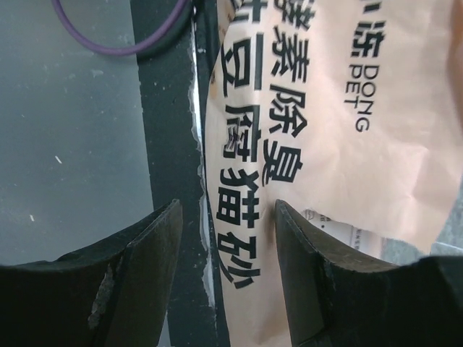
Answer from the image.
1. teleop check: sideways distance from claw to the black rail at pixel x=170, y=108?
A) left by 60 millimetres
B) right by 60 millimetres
A)
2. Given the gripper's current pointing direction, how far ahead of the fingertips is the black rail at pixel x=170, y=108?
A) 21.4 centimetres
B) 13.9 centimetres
B)
